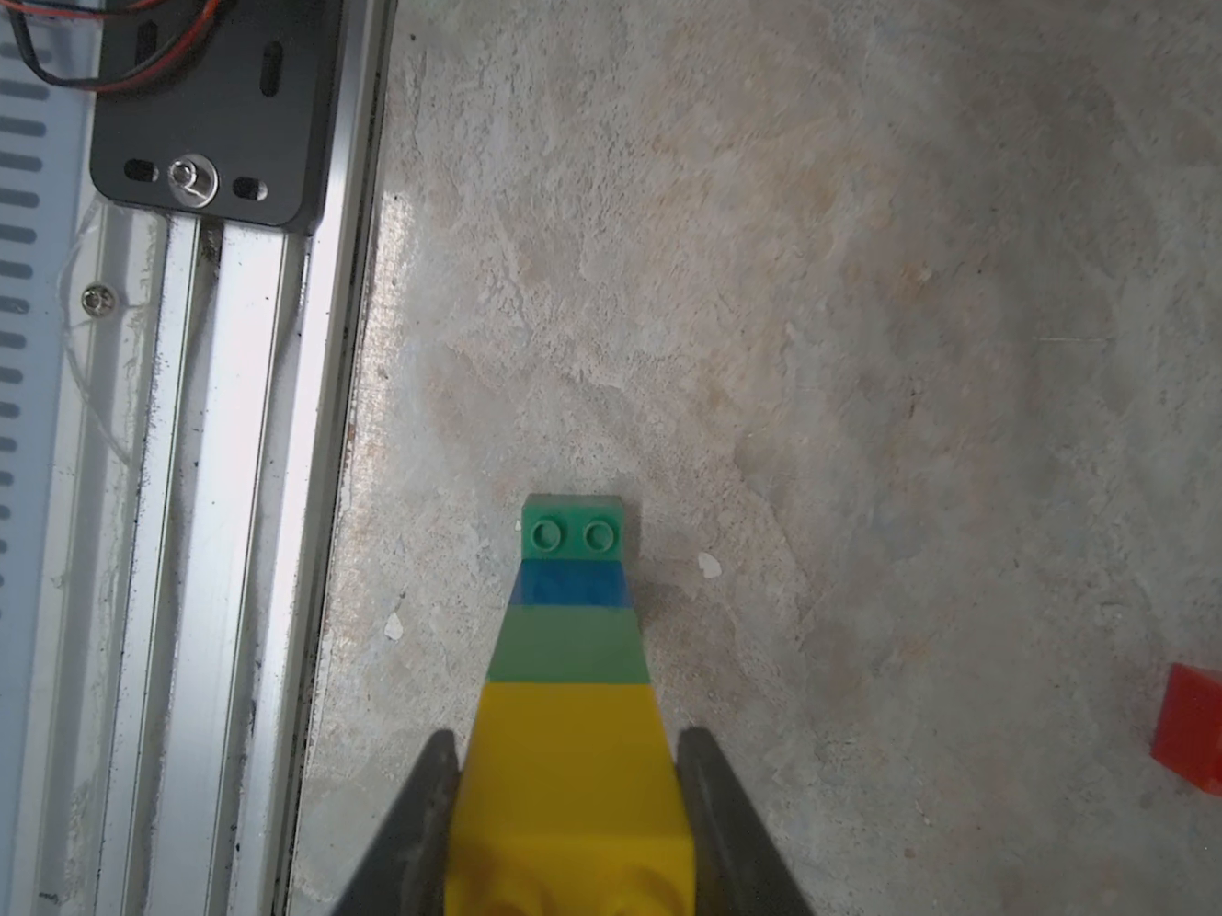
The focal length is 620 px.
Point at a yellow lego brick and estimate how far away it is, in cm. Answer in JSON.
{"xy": [571, 834], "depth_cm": 7.5}
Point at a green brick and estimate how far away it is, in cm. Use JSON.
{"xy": [571, 527], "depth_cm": 19.1}
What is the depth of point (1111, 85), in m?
0.199
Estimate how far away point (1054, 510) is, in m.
0.207
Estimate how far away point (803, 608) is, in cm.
21.1
